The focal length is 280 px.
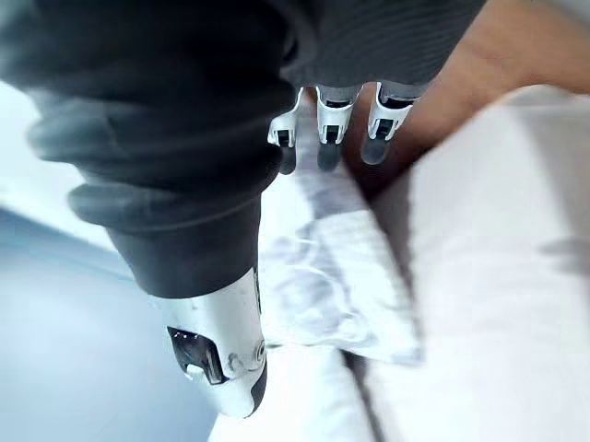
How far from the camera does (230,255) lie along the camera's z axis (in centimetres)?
7.3

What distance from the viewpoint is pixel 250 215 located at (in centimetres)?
7.2

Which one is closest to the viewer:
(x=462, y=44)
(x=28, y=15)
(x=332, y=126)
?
(x=28, y=15)

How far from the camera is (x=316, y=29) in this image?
6.0cm

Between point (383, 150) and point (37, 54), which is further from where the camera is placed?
point (383, 150)

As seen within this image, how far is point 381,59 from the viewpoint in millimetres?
76

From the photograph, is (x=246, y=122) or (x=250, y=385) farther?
(x=250, y=385)

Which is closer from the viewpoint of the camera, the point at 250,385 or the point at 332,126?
the point at 250,385

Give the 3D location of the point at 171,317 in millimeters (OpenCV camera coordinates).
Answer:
(-34, 25, 82)

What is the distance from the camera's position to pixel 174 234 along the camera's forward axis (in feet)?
0.208

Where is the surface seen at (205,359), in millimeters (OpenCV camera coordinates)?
(-27, 41, 90)

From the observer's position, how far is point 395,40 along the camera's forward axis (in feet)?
0.230

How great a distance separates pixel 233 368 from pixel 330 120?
5.44 inches

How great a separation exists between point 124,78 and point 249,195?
1.25 inches

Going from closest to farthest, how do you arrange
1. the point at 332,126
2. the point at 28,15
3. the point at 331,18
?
1. the point at 28,15
2. the point at 331,18
3. the point at 332,126

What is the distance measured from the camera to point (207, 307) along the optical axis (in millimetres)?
80

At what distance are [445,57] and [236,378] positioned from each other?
0.124 m

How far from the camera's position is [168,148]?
4.9cm

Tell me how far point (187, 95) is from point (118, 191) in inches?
1.00

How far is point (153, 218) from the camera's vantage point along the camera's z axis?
0.190 ft

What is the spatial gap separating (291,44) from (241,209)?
0.037m

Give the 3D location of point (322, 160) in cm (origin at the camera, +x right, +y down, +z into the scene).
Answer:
(2.5, -5.3, 20.7)

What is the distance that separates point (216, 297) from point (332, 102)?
11.9 centimetres
